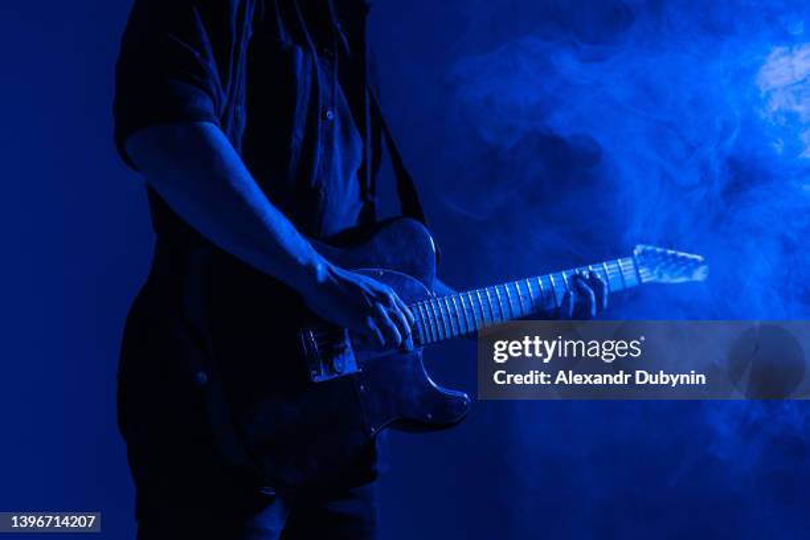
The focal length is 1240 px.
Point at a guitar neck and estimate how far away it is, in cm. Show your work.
Location: (510, 299)
Endpoints: (417, 326), (637, 268)
Size in the image = sqrt((637 - 417)^2 + (326 - 268)^2) = 228 px
Physical size ≈ 43.3 cm
Depth = focal length * physical size / size in the image = 1240 * 43.3 / 228 = 235.5 cm
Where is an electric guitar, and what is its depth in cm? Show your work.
Location: (355, 385)
Endpoints: (224, 397), (700, 258)
Size in the image = sqrt((700 - 224)^2 + (397 - 258)^2) = 496 px
Physical size ≈ 80.6 cm
Depth = focal length * physical size / size in the image = 1240 * 80.6 / 496 = 201.5 cm
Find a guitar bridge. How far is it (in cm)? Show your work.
Location: (328, 354)
Endpoints: (302, 331), (351, 373)
Size in the image = sqrt((351 - 302)^2 + (373 - 331)^2) = 65 px
Physical size ≈ 10.5 cm
Depth = focal length * physical size / size in the image = 1240 * 10.5 / 65 = 200.3 cm
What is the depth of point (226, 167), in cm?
184.2
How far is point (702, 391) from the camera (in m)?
2.59
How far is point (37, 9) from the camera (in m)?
2.67
